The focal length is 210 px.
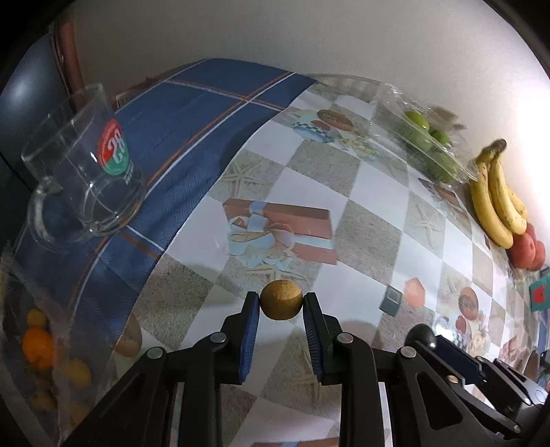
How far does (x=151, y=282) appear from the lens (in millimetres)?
140

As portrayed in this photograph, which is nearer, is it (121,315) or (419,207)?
(121,315)

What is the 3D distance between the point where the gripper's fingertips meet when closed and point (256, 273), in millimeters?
32

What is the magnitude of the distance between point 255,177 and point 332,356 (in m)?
0.16

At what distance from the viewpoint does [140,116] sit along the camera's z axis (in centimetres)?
21.2

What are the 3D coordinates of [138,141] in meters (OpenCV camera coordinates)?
(-0.170, -0.123, 0.193)

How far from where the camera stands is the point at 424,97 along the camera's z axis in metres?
0.24

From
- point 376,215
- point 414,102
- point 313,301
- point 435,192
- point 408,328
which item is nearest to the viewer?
point 313,301

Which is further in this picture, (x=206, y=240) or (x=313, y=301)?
(x=206, y=240)

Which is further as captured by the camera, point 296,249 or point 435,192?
point 435,192

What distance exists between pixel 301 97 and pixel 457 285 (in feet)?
1.07

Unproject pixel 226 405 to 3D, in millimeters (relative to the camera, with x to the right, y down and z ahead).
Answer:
(-37, 116, 114)

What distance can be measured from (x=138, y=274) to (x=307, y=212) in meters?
0.15

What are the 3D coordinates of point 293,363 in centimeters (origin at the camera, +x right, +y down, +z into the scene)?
(1.1, 8.7, 13.3)

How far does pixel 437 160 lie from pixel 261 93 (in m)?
0.27

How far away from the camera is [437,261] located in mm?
182

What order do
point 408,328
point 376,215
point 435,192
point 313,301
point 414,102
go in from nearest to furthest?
1. point 313,301
2. point 408,328
3. point 376,215
4. point 435,192
5. point 414,102

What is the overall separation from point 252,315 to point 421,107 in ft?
1.32

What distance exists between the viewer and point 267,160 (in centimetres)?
19.2

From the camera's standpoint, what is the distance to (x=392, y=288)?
16.4 centimetres

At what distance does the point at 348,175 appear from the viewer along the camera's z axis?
201mm

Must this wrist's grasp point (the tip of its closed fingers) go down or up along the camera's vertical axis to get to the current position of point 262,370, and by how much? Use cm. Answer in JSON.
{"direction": "down", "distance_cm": 5.5}

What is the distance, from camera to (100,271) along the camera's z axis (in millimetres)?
133

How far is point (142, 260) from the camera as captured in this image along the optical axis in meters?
0.14

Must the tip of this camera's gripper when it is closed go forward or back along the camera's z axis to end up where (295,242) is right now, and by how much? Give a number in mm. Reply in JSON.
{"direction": "forward", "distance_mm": 38}

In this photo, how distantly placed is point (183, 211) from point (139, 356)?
0.409 ft

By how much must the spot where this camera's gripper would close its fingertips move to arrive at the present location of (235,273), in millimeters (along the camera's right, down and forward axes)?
(-32, -12, 22)
